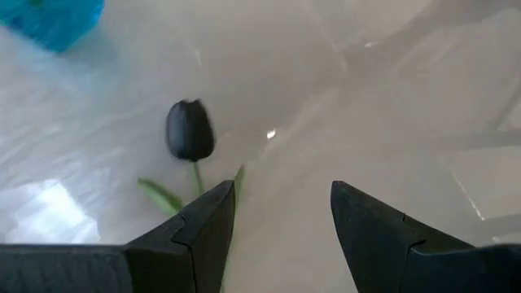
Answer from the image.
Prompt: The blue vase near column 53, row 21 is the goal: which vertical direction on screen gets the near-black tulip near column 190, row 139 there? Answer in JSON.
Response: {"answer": "up"}

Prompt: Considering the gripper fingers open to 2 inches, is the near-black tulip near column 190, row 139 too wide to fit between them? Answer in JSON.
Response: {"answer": false}

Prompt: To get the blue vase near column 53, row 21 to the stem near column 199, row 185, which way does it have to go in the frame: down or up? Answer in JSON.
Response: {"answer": "down"}

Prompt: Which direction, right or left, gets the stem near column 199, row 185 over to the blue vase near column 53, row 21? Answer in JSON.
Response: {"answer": "left"}

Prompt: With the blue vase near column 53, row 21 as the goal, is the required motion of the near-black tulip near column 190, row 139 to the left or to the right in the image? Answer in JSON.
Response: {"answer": "left"}

